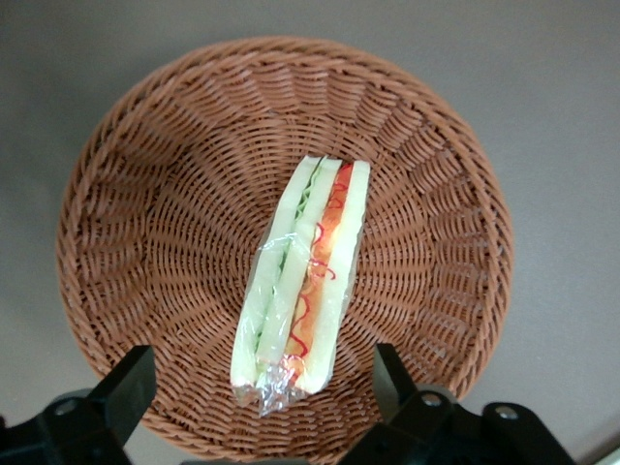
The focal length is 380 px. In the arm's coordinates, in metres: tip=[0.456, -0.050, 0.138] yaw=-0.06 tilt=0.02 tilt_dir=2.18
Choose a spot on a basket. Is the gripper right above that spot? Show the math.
Basket: pixel (179, 178)
Going straight down, the gripper lands at: (287, 345)
Gap right in the image ~ -0.084 m
Gap up in the image ~ 0.080 m
Image right, in the arm's axes = (cos(yaw), sin(yaw)) = (cos(-0.06), sin(-0.06)) = (0.998, -0.060)
Image up, in the arm's axes = (-sin(yaw), cos(yaw)) = (0.060, 0.998)
Move = gap right * image right + gap up * image up = -0.084 * (0.998, -0.060) + 0.080 * (0.060, 0.998) = (-0.079, 0.085) m
New position = tip + move = (0.456, -0.050) + (-0.079, 0.085) = (0.377, 0.035) m
Length of the move = sqrt((-0.079)**2 + 0.085**2) = 0.116 m
Lined up (within 0.02 m)? 0.116 >= 0.02, so no
